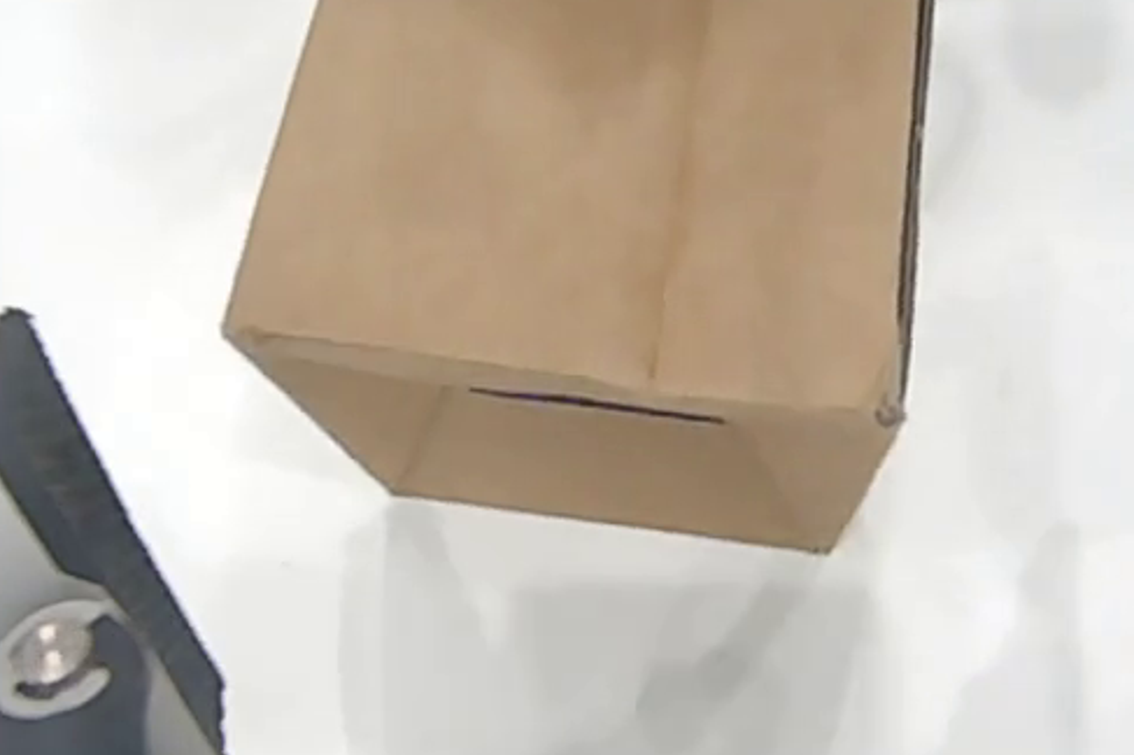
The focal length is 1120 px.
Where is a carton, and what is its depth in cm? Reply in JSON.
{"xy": [592, 133], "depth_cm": 13.7}
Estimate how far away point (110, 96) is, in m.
0.236
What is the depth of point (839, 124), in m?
0.139
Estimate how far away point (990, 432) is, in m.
0.208
